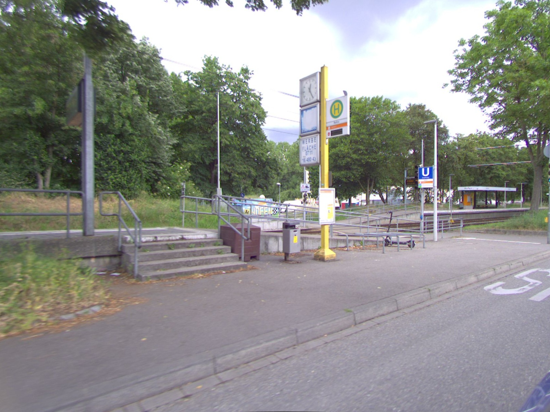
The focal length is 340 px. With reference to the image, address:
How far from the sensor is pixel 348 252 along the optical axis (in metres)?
10.0

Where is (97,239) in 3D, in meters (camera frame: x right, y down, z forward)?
(-3.50, 0.64, 6.88)

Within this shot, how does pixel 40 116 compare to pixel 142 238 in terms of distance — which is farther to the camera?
pixel 40 116

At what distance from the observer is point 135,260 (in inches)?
261

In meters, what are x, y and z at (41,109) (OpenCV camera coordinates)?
(-10.44, -4.16, 15.61)

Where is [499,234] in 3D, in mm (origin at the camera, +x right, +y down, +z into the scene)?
(11497, 1413, 17086)

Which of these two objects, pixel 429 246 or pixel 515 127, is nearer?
pixel 429 246

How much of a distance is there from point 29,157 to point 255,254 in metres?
14.6

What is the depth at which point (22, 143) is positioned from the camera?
16.8m

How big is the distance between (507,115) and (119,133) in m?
20.3

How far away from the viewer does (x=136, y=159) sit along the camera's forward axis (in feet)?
63.4

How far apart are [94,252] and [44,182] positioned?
1330 cm

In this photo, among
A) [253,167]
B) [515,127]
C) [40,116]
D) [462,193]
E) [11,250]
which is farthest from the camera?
[462,193]

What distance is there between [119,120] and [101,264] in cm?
1332

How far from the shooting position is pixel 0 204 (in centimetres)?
1512

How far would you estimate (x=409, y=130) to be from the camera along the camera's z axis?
33.3m

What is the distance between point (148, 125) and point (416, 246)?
15.7m

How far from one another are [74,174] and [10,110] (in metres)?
4.10

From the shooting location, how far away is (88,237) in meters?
6.84

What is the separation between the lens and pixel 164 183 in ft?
76.5

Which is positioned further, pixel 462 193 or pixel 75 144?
pixel 462 193

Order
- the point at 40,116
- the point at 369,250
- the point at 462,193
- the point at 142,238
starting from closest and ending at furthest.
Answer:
the point at 142,238
the point at 369,250
the point at 40,116
the point at 462,193

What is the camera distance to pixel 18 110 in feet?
51.3
